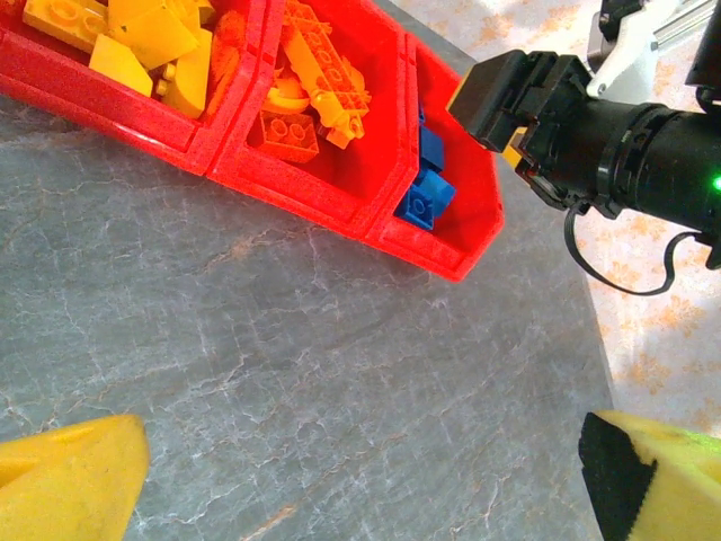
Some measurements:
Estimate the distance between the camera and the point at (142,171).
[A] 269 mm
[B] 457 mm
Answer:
A
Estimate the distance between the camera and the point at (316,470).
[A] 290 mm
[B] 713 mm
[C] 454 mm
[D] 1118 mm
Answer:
A
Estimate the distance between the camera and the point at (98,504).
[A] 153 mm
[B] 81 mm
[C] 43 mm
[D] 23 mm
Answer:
B
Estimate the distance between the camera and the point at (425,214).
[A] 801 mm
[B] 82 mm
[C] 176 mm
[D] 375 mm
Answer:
D
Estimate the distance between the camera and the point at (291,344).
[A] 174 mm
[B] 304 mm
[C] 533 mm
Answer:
B
